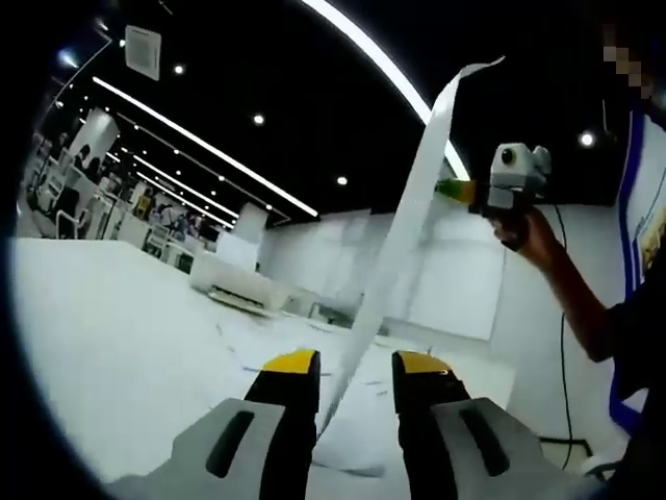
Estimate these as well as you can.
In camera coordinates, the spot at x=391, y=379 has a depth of 50 cm.
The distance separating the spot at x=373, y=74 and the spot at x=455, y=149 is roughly 122 cm.
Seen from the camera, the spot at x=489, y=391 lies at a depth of 51 cm.
